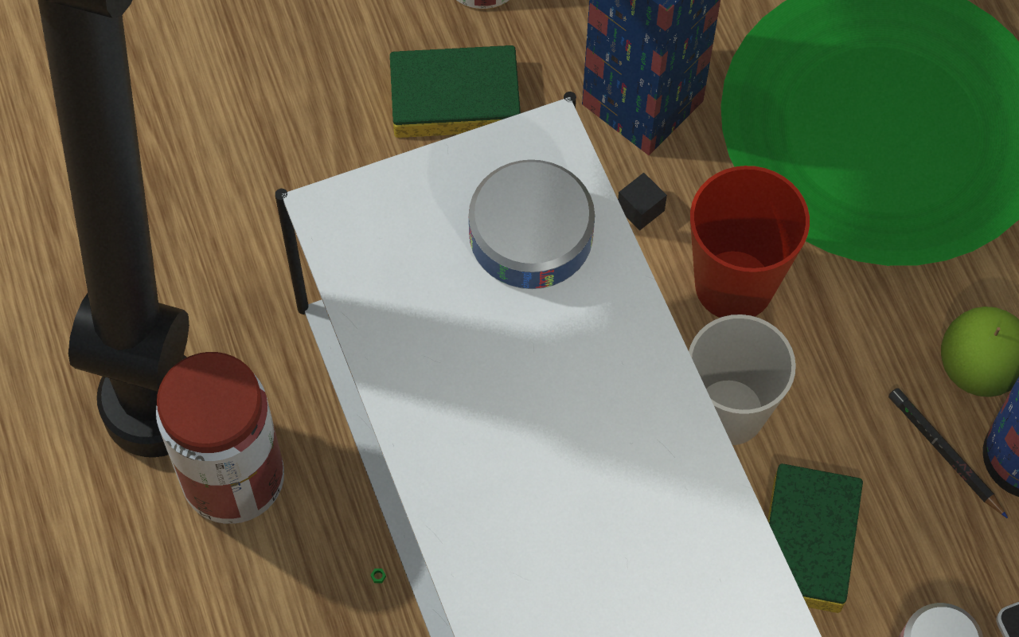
Query: How far does the camera sit from the plate at x=883, y=123? (in feet) Digits only.
Result: 5.6
Query: Let me know the depth of the jar at x=220, y=437. (in feet) Digits only.
Result: 4.7
Query: I need to know: is the spot at pixel x=762, y=584 nearer the camera than the cube at x=642, y=201 is? (Y/N)
Result: Y
Query: what depth is the cup at x=743, y=371 at
(in feet) Digits only.
Result: 5.3
Query: Tell me the distance from the camera to the spot at pixel x=32, y=592. (in feet) Digits only.
Result: 5.1
Query: Estimate the real-world distance between the cube at x=642, y=201 and the spot at pixel x=658, y=400. (in feet) Digits only.
Result: 0.9
Query: Estimate, in the real 3D scene, the distance from the spot at pixel x=762, y=584 to the cup at x=743, y=371. (in feet) Digits only.
Result: 0.9
Query: Give me the range from the camera to the spot at pixel x=790, y=54. (in feet) Digits only.
Result: 5.7
